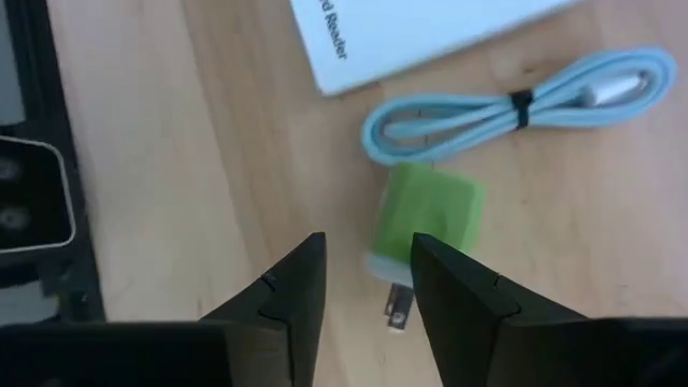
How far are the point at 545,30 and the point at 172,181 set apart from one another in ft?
0.538

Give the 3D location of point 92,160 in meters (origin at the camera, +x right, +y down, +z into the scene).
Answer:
(-0.109, -0.015, 0.151)

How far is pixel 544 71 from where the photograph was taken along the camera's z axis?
0.136 meters

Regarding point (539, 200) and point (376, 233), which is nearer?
point (376, 233)

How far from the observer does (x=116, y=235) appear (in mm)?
148

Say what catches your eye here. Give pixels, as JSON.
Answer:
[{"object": "bundled light-blue cable", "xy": [514, 111]}]

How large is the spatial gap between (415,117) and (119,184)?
0.127 metres

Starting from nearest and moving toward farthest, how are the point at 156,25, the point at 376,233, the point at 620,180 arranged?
1. the point at 376,233
2. the point at 620,180
3. the point at 156,25

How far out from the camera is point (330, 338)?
0.138 meters

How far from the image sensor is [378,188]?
0.139m

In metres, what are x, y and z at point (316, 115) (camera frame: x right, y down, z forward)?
(-0.011, -0.032, 0.144)

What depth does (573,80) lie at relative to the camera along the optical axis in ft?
0.398

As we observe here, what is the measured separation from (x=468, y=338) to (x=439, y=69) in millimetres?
106

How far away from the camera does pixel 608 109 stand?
123 mm

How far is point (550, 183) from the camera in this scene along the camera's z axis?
0.134 metres

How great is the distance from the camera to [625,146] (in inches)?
5.21

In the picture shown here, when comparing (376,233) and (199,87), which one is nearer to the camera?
(376,233)
